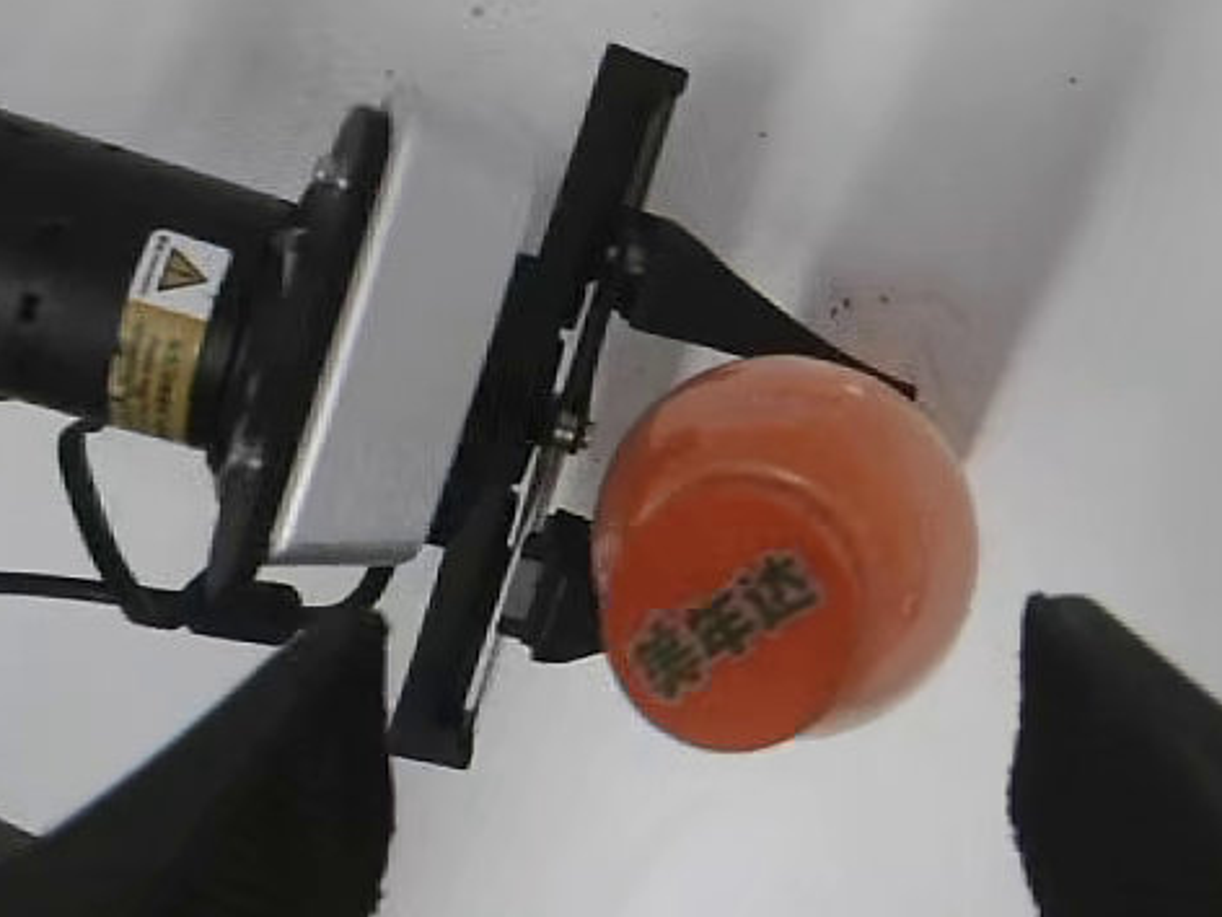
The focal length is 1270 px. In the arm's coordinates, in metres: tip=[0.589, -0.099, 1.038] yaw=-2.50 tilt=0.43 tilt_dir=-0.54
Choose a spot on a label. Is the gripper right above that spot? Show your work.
Label: at (179, 275)
Where the gripper would land: (730, 665)
Gap right in the image ≈ -0.120 m
Gap up in the image ≈ 0.053 m
Image right, in the arm's axes = (cos(yaw), sin(yaw)) = (cos(-2.50), sin(-2.50)) = (-0.801, -0.598)
Image up, in the arm's axes = (-sin(yaw), cos(yaw)) = (0.598, -0.801)
Move = gap right × image right + gap up × image up = -0.120 × (-0.801, -0.598) + 0.053 × (0.598, -0.801) = (0.128, 0.029) m
New position = tip + move = (0.589, -0.099) + (0.128, 0.029) = (0.717, -0.070) m
Length of the move = √(0.128² + 0.029²) = 0.131 m
Lined up (within 0.02 m)? 0.131 ≥ 0.02, so no
